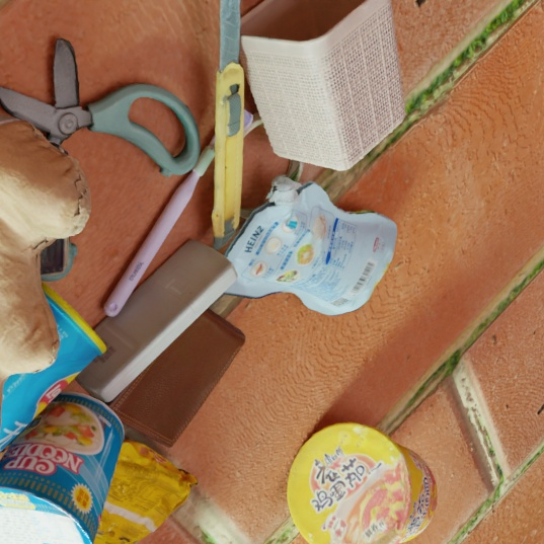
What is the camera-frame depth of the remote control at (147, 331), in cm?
72.5
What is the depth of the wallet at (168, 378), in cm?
78.8
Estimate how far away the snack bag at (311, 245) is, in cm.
80.7
